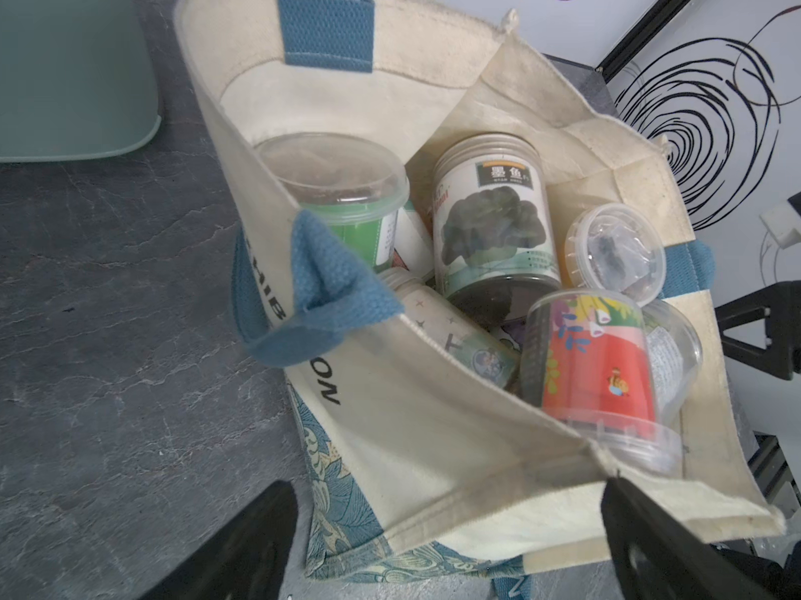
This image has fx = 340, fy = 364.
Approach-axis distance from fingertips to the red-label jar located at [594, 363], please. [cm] About 4.7 centimeters
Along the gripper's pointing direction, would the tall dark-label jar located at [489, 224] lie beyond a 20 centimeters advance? No
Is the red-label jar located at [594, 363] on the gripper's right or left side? Right
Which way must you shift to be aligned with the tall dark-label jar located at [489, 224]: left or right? Right
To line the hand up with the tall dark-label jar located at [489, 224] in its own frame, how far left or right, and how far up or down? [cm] Right 2.7 centimeters; up 3.5 centimeters
